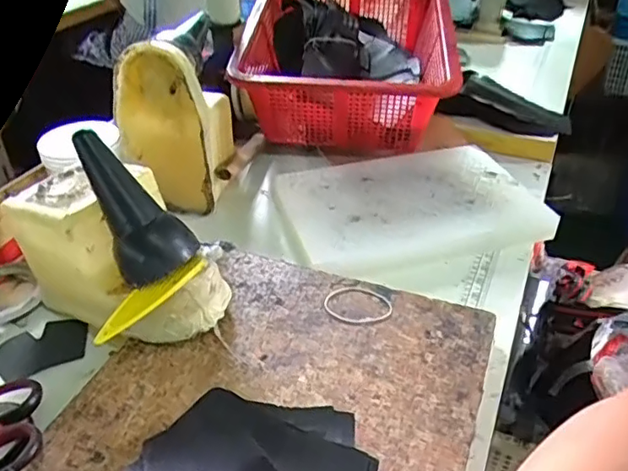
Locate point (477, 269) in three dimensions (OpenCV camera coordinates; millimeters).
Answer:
(178, 37, 625)

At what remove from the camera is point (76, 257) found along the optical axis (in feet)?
1.582

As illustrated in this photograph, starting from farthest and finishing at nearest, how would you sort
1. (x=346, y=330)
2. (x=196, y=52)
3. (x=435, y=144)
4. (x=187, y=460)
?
(x=435, y=144) → (x=196, y=52) → (x=346, y=330) → (x=187, y=460)

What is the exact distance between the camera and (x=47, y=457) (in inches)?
16.22

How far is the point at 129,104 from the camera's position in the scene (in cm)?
64.3

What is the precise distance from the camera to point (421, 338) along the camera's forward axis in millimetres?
503

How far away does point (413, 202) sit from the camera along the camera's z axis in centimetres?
67.8

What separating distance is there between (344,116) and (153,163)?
0.811 ft

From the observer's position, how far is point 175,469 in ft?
1.214

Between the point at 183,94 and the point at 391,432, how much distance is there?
410mm

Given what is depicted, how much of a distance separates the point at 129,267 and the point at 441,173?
415 millimetres

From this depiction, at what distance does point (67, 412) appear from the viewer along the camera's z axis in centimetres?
44.2

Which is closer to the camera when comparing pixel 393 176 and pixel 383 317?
pixel 383 317

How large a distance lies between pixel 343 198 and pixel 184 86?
218 millimetres

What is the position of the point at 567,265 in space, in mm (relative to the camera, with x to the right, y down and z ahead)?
(442, 52, 1001)

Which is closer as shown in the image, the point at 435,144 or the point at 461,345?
the point at 461,345

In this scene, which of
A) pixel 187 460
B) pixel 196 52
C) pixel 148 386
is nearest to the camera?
pixel 187 460

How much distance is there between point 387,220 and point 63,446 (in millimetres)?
391

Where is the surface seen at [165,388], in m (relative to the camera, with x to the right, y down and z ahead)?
(-0.119, 0.123, 0.460)

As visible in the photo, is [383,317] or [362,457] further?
[383,317]

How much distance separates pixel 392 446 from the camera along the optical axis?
16.44 inches

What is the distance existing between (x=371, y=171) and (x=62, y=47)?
1113 mm

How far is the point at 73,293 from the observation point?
521 millimetres
